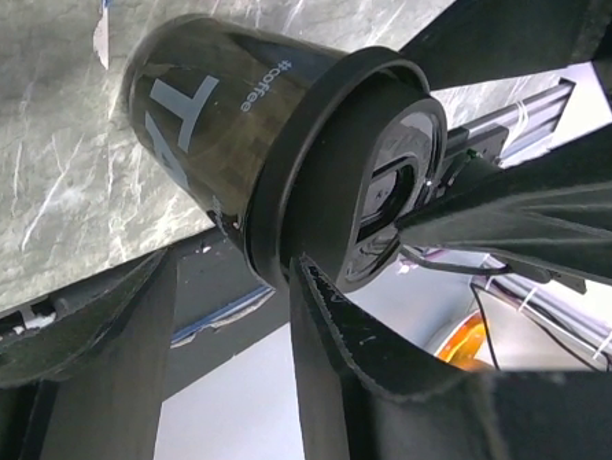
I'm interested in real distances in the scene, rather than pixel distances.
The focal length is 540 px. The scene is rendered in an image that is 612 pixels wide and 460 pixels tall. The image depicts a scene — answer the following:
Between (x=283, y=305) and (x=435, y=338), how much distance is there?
1.524 feet

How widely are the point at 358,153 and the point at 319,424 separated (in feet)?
0.275

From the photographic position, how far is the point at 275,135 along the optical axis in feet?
0.505

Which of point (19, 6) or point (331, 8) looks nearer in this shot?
point (19, 6)

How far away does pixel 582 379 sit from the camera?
35 mm

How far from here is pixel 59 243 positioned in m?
0.229

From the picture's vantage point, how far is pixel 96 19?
0.614ft

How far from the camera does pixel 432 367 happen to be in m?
0.076

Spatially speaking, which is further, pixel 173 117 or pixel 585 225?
pixel 173 117

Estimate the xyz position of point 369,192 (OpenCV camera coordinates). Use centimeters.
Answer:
(1.9, -1.2, 16.9)

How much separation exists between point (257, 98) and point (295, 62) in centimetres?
1.8

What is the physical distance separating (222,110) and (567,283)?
0.404 meters

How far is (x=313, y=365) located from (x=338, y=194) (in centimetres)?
6.7

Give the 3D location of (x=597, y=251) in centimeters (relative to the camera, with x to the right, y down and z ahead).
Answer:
(8.8, 0.6, 17.1)

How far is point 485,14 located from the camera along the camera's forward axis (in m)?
0.180

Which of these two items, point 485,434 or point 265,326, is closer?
point 485,434

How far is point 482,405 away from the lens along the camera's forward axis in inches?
1.36

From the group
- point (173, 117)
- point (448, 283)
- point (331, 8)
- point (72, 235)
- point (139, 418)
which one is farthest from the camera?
point (448, 283)

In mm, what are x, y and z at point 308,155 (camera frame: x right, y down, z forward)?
(0, -21, 153)

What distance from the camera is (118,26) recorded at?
0.195m

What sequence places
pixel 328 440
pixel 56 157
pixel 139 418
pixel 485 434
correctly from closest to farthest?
pixel 485 434 < pixel 328 440 < pixel 139 418 < pixel 56 157

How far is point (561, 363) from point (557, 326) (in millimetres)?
66

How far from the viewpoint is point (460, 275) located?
782 millimetres
